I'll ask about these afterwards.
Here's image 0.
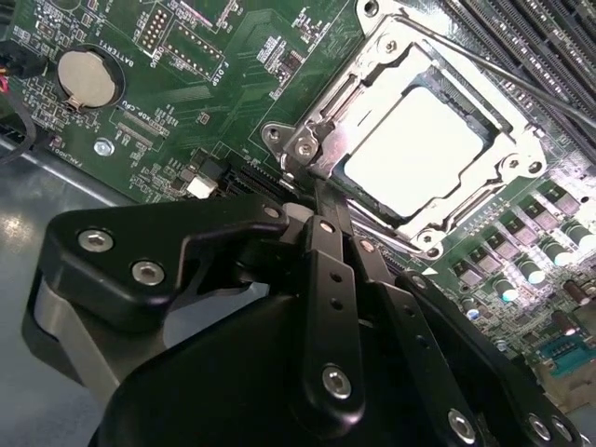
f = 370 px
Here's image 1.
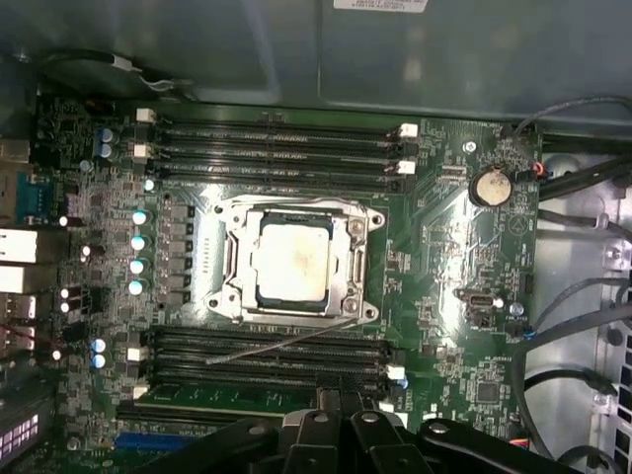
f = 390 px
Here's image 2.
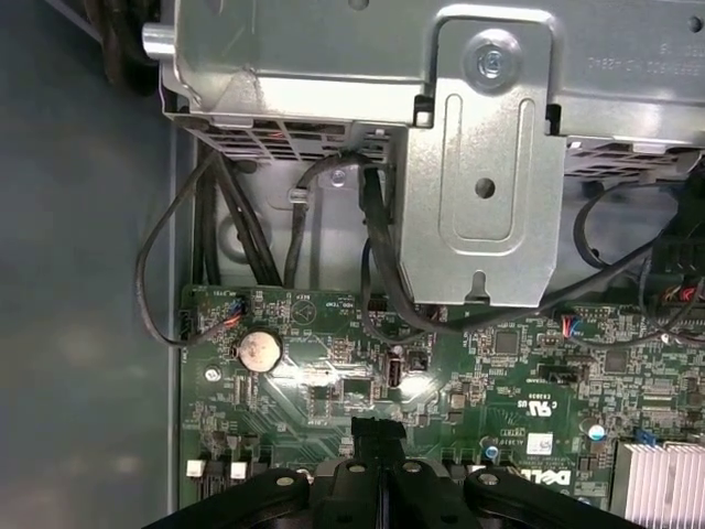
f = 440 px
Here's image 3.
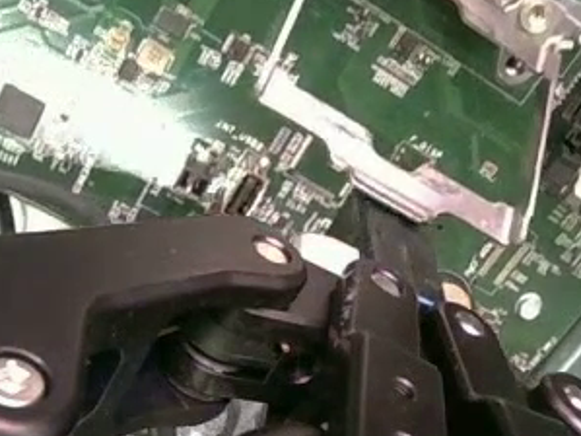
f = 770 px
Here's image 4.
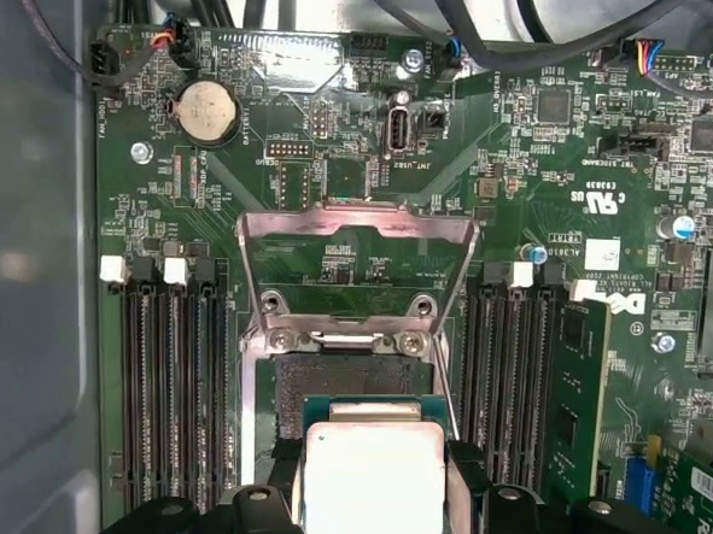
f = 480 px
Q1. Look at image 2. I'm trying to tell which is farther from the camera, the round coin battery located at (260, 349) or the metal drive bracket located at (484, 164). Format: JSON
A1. {"answer": "round coin battery"}

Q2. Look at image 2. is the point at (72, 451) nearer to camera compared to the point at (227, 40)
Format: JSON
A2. {"answer": false}

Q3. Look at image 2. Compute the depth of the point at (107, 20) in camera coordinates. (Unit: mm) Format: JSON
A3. {"answer_mm": 118}

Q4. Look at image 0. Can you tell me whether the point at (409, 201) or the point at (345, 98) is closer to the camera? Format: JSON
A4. {"answer": "point at (345, 98)"}

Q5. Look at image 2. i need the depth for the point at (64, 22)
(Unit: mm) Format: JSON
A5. {"answer_mm": 120}

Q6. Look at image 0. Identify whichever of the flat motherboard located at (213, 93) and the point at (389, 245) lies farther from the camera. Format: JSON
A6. {"answer": "point at (389, 245)"}

